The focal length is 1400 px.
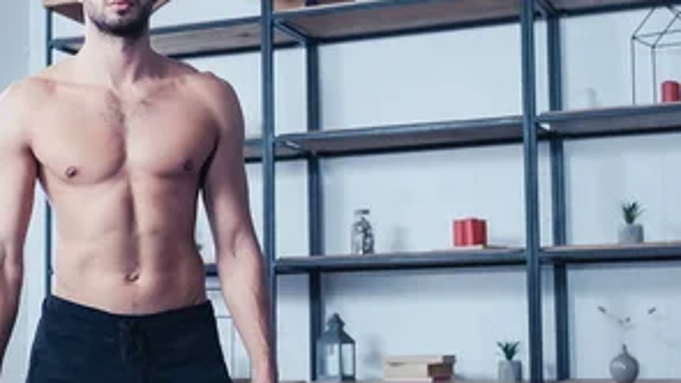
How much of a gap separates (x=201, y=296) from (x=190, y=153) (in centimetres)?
26

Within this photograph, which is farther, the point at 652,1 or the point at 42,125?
the point at 652,1

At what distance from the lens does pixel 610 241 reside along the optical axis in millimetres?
4220

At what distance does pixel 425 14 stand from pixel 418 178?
514 mm

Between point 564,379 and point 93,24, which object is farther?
point 564,379

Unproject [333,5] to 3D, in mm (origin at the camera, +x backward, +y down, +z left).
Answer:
(-4223, -555, 22)

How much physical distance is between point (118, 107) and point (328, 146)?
1.93 meters

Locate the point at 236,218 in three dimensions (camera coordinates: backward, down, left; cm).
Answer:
(-260, 5, 19)

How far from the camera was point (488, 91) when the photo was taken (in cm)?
442

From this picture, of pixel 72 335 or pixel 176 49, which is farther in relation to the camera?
pixel 176 49

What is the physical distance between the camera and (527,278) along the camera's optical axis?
4007mm

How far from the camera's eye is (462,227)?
419 cm

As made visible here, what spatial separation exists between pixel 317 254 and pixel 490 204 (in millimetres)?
571

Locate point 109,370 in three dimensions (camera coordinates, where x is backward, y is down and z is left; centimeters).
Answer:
(-239, 31, 40)

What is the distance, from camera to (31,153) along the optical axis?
2519 millimetres

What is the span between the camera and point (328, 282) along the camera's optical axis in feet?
14.9

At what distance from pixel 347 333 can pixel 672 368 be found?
99 centimetres

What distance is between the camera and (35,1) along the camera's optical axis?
16.7 feet

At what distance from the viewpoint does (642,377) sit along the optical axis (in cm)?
415

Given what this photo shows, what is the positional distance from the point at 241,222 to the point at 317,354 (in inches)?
73.1

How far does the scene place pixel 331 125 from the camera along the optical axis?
181 inches
